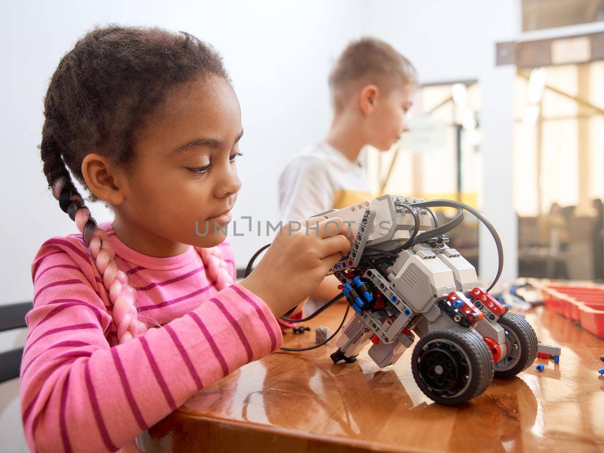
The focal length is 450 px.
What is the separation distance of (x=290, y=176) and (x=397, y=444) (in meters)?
0.95

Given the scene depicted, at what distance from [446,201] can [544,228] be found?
2.86m

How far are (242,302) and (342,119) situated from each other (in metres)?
1.01

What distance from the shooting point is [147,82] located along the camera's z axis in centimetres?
59

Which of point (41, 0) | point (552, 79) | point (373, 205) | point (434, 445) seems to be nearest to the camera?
point (434, 445)

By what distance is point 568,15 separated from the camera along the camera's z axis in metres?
2.97

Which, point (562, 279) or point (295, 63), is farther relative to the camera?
point (562, 279)

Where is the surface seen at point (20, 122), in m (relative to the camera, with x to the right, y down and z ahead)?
(-0.52, -0.19, 0.83)

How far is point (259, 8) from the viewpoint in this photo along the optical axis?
1.65 m

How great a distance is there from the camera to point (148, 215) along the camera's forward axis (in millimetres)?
633

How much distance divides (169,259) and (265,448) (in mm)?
386

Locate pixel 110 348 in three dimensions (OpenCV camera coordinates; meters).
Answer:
(-0.20, 0.13, 0.48)

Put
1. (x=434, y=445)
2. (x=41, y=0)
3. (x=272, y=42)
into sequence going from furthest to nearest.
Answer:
(x=272, y=42) → (x=41, y=0) → (x=434, y=445)

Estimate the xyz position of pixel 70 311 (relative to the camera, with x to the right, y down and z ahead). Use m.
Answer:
(-0.26, 0.10, 0.51)

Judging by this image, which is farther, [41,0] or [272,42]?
[272,42]

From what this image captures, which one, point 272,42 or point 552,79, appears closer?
point 272,42

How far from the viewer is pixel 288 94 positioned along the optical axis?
1960mm

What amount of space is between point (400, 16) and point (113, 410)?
3.35 metres

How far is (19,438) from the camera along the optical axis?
0.86 m

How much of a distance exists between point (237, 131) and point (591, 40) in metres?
3.23

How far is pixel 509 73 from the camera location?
304 cm

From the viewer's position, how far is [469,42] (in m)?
3.08

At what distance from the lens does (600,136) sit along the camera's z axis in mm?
3027
